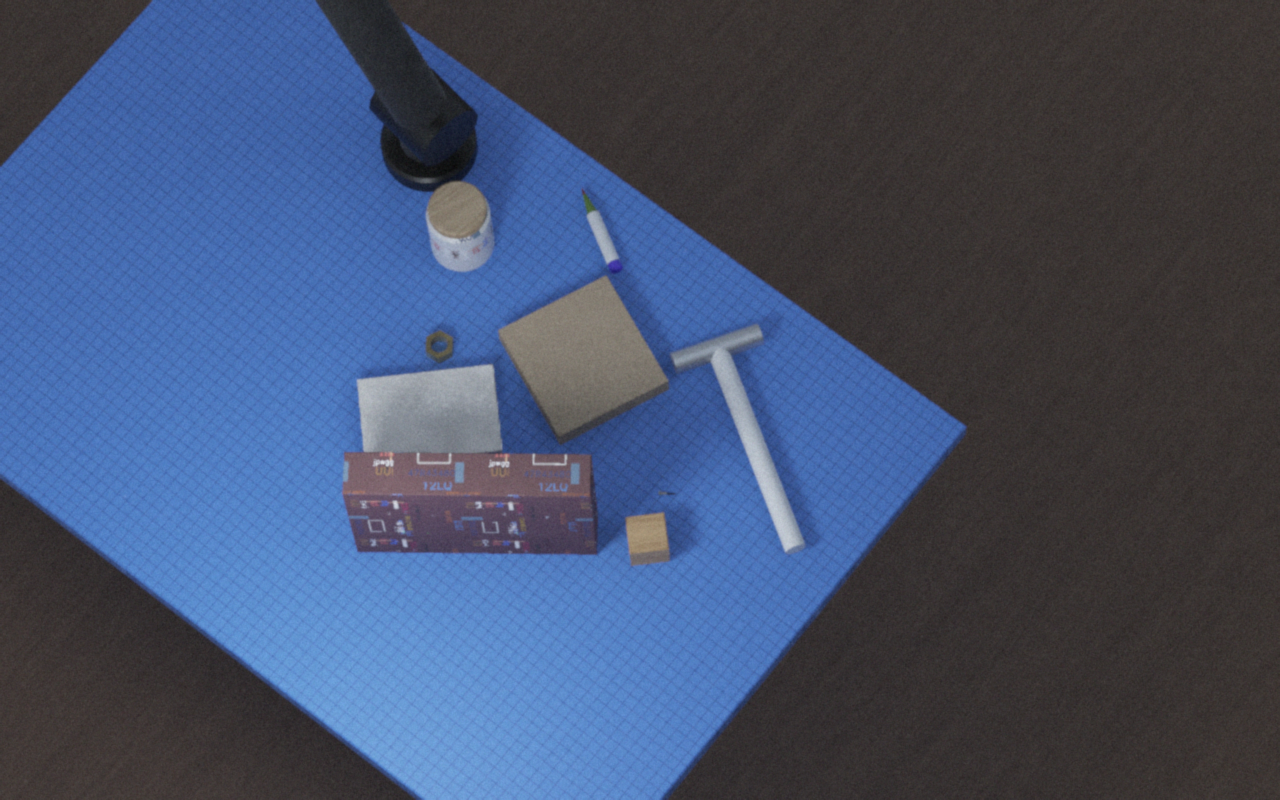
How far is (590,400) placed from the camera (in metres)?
5.326

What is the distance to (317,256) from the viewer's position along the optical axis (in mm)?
5436

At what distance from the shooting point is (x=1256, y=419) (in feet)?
19.686

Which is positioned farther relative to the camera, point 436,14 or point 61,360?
point 436,14

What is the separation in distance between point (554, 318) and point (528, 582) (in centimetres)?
32.5

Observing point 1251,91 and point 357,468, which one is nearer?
point 357,468

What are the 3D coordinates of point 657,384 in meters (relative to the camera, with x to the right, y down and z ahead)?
(0.021, -0.018, 5.331)

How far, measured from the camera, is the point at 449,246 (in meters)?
5.349

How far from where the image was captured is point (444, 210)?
5.332 metres

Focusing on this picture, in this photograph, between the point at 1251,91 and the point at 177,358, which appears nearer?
the point at 177,358

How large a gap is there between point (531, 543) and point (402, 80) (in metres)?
0.560

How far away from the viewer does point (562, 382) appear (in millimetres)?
5336

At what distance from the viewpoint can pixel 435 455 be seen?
5.123 meters

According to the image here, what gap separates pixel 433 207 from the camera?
5333mm

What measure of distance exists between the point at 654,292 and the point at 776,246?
729 mm

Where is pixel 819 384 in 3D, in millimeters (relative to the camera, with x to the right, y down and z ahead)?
(214, -18, 5358)

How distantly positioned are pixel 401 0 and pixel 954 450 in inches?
39.83
